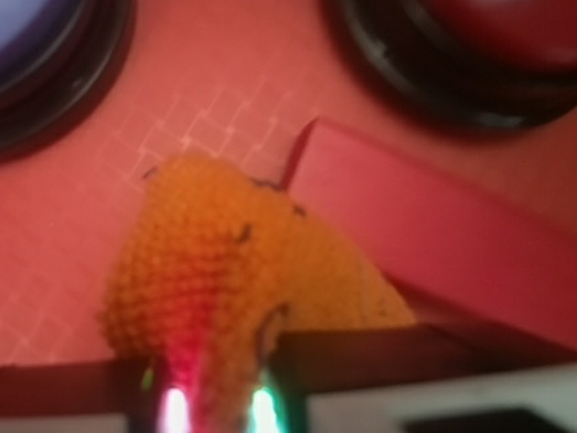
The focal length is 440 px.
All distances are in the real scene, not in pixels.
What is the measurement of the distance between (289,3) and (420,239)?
7.8cm

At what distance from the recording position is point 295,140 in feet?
0.43

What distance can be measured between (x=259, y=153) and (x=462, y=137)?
6.3cm

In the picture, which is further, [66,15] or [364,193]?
[364,193]

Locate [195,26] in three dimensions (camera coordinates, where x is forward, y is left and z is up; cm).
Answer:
(12.6, 2.6, 5.5)

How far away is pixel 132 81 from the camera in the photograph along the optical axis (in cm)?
12.1

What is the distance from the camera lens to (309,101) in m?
0.13

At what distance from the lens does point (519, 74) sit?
119 millimetres

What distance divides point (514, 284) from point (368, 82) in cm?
7.0

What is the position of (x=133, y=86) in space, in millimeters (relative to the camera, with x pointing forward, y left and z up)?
(121, 43, 37)

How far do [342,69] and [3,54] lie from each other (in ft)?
0.30

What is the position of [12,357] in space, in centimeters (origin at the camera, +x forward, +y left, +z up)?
(10.7, 7.4, -3.8)

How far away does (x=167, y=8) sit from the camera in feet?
0.41

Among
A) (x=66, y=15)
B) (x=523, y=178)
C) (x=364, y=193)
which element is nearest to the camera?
(x=66, y=15)

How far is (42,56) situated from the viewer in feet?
0.31

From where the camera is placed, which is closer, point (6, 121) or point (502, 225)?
point (6, 121)

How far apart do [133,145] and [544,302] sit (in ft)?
0.40

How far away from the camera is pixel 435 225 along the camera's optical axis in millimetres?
120

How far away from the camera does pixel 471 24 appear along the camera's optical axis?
111 mm

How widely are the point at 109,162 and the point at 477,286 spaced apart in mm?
104

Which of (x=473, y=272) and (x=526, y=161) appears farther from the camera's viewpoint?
(x=526, y=161)

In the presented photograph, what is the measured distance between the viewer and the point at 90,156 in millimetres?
116

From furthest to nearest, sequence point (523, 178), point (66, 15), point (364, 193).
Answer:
point (523, 178)
point (364, 193)
point (66, 15)
